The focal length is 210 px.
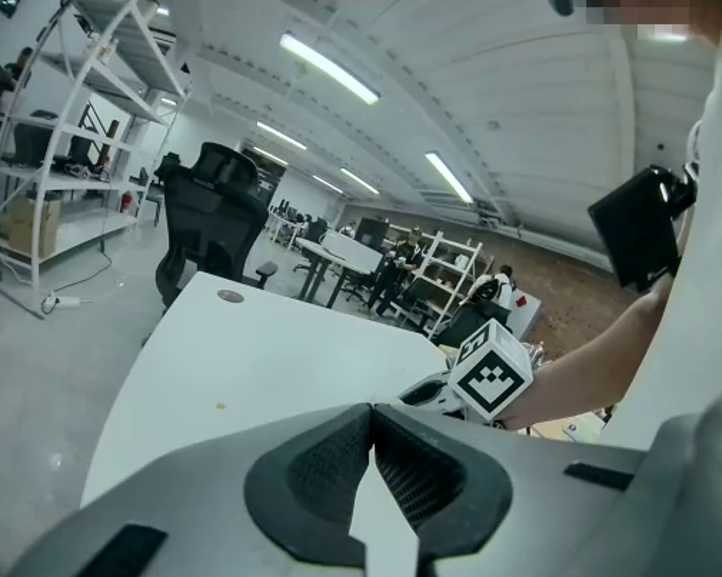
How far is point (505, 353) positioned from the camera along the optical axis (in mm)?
183

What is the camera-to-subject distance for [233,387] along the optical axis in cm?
22.6

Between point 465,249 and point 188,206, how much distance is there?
3904mm

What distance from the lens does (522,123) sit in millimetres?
1582

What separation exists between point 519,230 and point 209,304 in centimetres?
423.2

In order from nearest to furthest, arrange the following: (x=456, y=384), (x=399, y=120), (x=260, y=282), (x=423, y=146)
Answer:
(x=456, y=384), (x=260, y=282), (x=399, y=120), (x=423, y=146)

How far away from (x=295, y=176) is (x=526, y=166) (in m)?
5.194

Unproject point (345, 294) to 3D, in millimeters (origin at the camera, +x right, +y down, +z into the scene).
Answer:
(-294, 118, 4029)

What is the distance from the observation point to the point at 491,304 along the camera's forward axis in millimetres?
1689

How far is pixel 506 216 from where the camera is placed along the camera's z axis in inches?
129.69

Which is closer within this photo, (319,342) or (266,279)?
(319,342)

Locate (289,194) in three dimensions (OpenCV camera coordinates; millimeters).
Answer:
(-1918, -2527, 5456)

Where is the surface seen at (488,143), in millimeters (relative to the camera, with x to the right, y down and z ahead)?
(1570, -1839, 2193)

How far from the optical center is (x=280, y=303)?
1.716 feet

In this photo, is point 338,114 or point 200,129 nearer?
point 338,114

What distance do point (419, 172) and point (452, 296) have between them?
8.486 feet

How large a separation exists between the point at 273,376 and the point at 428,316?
1.620 meters

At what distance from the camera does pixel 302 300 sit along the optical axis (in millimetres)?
2749

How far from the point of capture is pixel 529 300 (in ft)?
8.725

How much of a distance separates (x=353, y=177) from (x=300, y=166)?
1497 millimetres

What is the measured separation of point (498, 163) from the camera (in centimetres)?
243.8

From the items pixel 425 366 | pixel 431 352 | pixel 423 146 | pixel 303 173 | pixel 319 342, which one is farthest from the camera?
pixel 303 173
